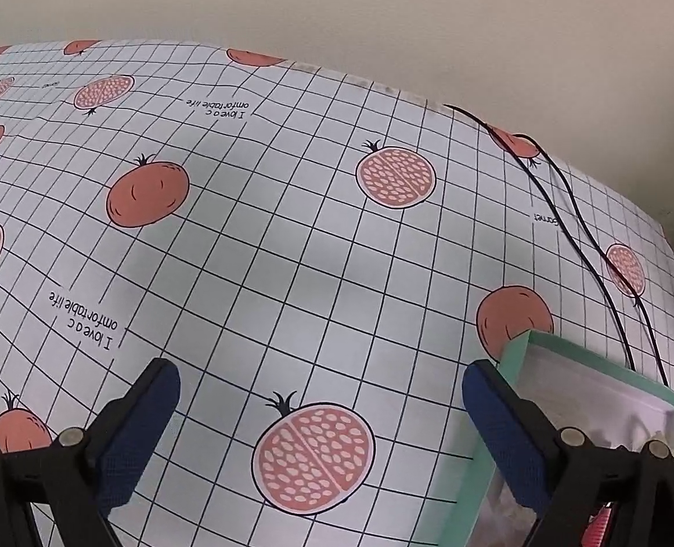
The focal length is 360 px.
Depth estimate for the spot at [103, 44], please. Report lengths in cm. 32.7 centimetres.
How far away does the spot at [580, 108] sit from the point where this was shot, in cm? Estimated at 30.4 centimetres.
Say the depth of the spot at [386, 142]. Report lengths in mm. Estimated at 289 millimetres.
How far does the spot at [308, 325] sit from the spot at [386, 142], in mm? My estimate is 173 millimetres.
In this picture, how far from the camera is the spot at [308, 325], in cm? The spot at [308, 325] sits about 21.1 centimetres away.
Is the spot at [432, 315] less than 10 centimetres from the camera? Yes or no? No
